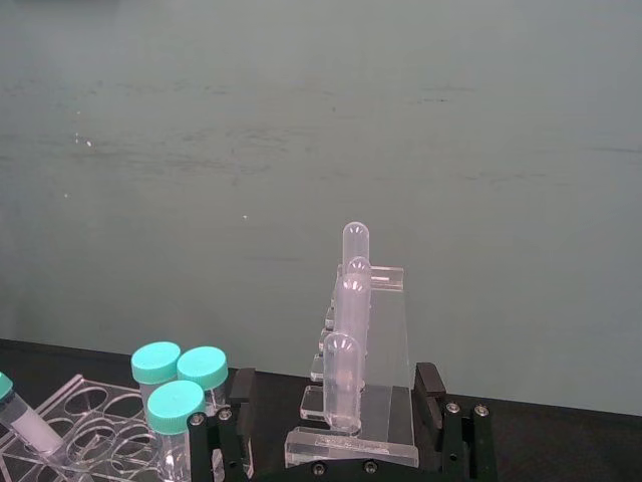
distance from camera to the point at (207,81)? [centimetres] 69.7
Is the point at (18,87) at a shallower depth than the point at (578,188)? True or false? False.
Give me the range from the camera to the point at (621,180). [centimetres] 62.9
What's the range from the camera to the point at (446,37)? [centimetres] 60.2
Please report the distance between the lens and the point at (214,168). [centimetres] 75.7
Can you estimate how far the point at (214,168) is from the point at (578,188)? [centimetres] 64.2
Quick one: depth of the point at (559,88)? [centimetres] 59.8
